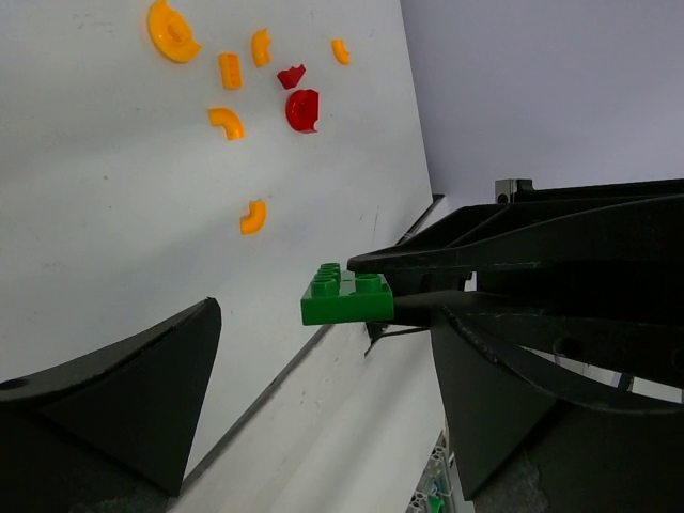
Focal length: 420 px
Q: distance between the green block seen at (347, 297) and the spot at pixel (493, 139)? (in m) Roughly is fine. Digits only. 0.74
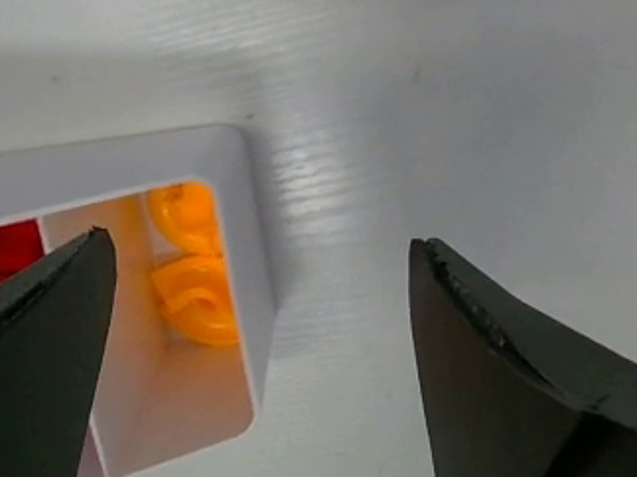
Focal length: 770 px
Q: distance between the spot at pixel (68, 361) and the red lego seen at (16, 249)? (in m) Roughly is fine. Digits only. 0.16
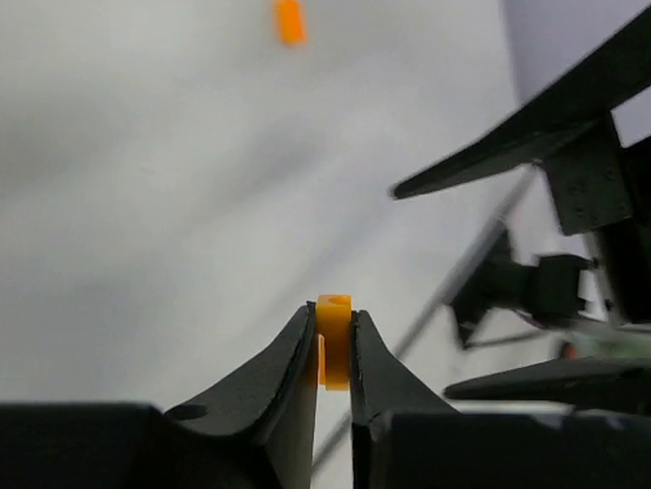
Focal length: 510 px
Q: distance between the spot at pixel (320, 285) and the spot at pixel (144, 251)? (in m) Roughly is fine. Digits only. 0.17
